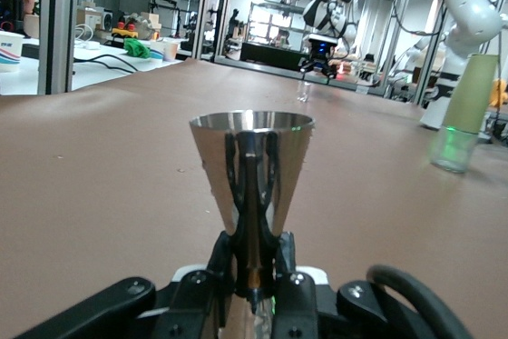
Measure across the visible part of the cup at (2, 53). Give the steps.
True size ≈ 8.9 cm
Edges: (0, 71), (5, 32)
Size in the image = √((5 - 0)² + (71 - 32)²) = 39 px
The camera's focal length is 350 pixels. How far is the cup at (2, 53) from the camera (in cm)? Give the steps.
Distance from the camera = focal length × true size / size in the image = 350 × 8.9 / 39 = 79.9 cm
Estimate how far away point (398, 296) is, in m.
0.189
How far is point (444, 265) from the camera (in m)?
0.346
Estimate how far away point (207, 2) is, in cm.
168.0
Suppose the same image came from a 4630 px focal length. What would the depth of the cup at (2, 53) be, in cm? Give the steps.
Distance from the camera = focal length × true size / size in the image = 4630 × 8.9 / 39 = 1056.6 cm
